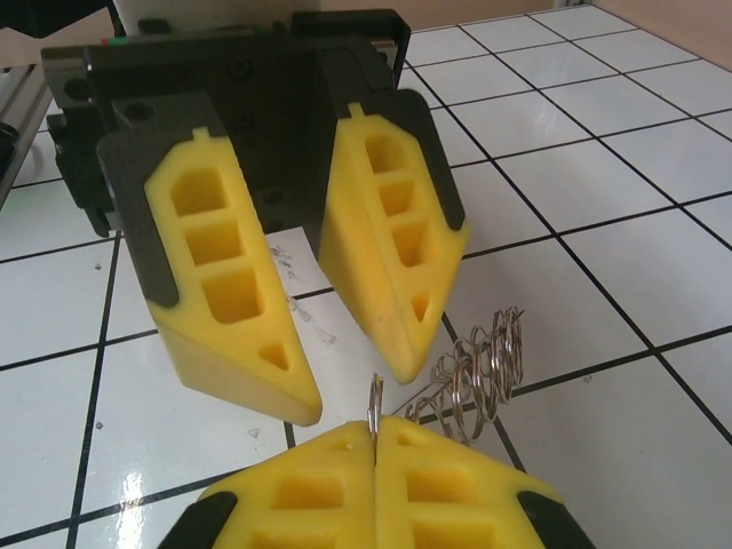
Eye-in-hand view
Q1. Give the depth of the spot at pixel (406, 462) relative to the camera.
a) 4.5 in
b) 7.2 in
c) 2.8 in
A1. c) 2.8 in

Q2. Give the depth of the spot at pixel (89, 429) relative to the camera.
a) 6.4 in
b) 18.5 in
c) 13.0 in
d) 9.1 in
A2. d) 9.1 in

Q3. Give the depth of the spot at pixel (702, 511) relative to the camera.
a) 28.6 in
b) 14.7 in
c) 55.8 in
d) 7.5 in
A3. d) 7.5 in

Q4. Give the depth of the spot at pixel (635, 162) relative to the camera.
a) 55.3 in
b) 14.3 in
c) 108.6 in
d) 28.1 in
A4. b) 14.3 in

